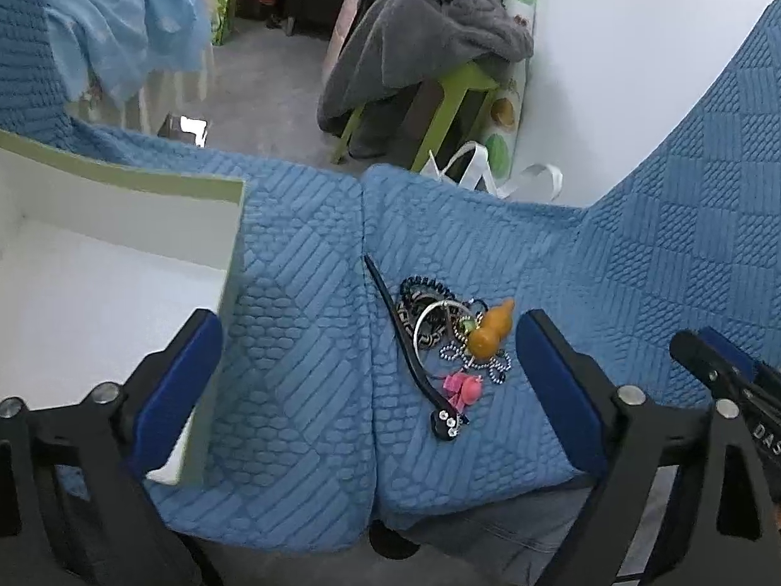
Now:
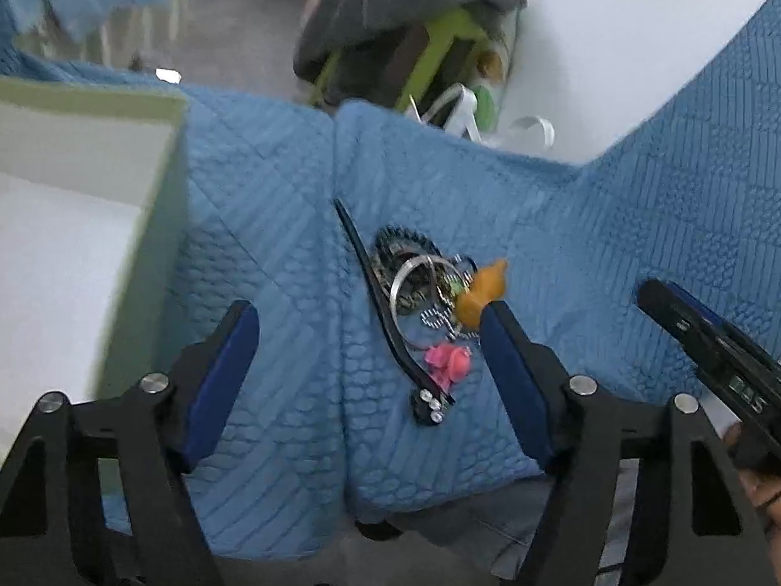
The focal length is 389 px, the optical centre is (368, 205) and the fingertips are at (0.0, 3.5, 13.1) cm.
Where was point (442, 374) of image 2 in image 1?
[458, 398]
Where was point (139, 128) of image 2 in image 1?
[204, 205]
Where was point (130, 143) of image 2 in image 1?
[195, 216]
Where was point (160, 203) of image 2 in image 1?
[232, 267]
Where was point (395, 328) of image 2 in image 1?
[417, 361]
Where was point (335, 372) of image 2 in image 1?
[367, 397]
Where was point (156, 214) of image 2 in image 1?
[229, 281]
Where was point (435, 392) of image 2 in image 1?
[452, 412]
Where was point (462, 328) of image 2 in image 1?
[475, 360]
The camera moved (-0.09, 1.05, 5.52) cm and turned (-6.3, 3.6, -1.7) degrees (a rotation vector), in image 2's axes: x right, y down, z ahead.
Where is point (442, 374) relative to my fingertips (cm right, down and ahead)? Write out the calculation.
Same point in image 1: (458, 398)
Lens distortion: too large to triangulate
Depth by eye ≈ 23.9 cm
Right of the camera ≈ 4.9 cm
Down from the camera ≈ 11.2 cm
Offset = (right, down, depth) − fingertips = (4.9, 11.2, 23.9) − (0.0, 3.5, 13.1) = (4.9, 7.7, 10.8) cm
Between the fingers? no
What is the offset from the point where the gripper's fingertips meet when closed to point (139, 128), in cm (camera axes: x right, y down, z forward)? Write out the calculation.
Same point in image 1: (204, 205)
Lens distortion: too large to triangulate
Depth by eye ≈ 17.3 cm
Right of the camera ≈ -11.9 cm
Down from the camera ≈ -4.0 cm
Offset = (right, down, depth) − fingertips = (-11.9, -4.0, 17.3) − (0.0, 3.5, 13.1) = (-11.9, -7.5, 4.2) cm
Between the fingers? no
